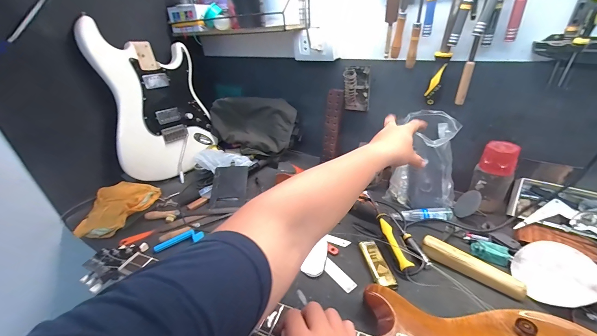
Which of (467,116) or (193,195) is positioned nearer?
(467,116)

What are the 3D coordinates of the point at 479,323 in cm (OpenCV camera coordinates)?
(26.4, 22.7, 37.9)

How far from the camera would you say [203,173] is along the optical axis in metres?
0.833

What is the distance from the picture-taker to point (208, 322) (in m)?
0.205

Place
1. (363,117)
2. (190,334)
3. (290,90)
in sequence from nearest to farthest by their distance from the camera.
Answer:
(190,334), (363,117), (290,90)

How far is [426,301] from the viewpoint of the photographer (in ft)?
1.480

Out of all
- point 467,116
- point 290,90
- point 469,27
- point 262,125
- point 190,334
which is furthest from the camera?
point 290,90

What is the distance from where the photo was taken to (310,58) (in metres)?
0.718

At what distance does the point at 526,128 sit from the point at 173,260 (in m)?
0.740

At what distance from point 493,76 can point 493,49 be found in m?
0.062

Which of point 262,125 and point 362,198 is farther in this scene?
point 262,125

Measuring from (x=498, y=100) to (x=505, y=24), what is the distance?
15.8cm

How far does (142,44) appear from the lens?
0.744 m

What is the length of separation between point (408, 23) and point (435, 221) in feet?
1.473

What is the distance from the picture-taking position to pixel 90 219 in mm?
679

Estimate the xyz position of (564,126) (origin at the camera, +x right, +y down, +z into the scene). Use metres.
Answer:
(0.566, -0.088, 0.553)

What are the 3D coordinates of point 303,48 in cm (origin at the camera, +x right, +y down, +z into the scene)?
(1.5, -32.6, 70.7)

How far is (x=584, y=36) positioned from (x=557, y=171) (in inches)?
10.84

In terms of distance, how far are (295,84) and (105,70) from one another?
0.593 m

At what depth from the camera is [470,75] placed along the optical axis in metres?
0.543

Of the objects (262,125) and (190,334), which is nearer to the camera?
(190,334)

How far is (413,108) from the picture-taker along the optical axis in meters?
0.648

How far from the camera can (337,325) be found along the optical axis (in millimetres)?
339
